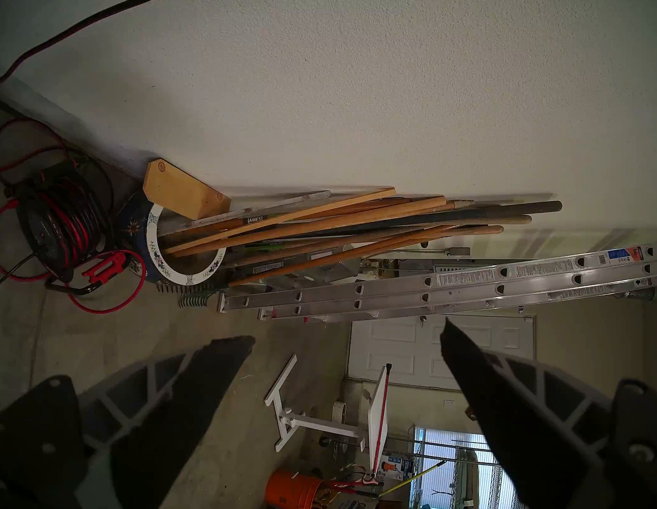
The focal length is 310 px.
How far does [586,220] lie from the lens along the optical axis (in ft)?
3.32

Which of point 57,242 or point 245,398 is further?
point 245,398

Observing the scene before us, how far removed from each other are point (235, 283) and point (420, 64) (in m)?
1.25

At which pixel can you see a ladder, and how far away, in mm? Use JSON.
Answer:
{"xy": [512, 284], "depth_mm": 1169}

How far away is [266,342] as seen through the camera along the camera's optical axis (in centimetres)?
223.4

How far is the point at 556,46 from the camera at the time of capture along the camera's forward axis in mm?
417

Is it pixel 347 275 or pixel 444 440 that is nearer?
pixel 347 275

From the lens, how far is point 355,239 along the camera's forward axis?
1196 mm

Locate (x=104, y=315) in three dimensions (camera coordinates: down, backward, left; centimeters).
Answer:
(22.5, -108.0, 84.8)

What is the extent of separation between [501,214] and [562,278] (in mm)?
442

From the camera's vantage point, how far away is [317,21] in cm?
46.7

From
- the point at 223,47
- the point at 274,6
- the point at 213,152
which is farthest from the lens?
the point at 213,152

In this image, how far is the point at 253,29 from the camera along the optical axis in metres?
0.49

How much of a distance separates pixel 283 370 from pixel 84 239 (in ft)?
6.41

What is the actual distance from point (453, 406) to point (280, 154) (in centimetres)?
418.2

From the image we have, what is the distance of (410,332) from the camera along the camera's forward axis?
13.384ft

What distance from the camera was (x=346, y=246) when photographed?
52.62 inches

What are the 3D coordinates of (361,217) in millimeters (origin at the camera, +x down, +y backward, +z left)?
(-131, -1069, -112)
